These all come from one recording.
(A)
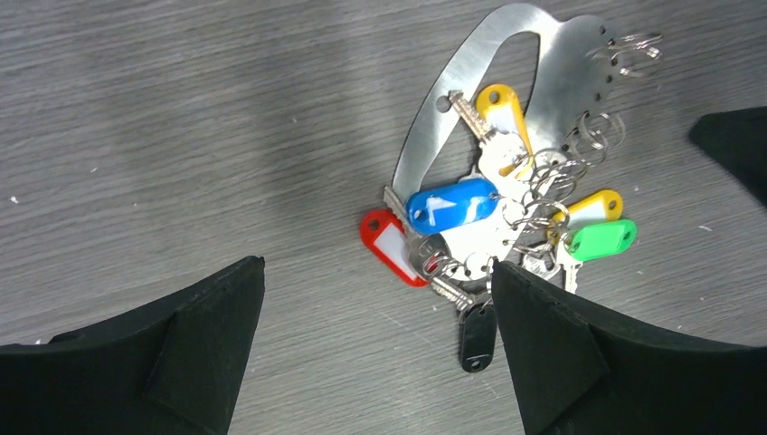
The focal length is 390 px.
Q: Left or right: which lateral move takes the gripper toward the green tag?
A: right
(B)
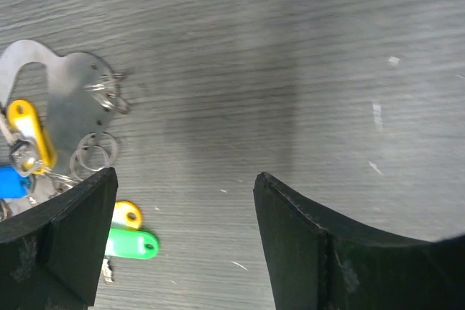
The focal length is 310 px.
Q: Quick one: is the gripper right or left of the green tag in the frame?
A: right
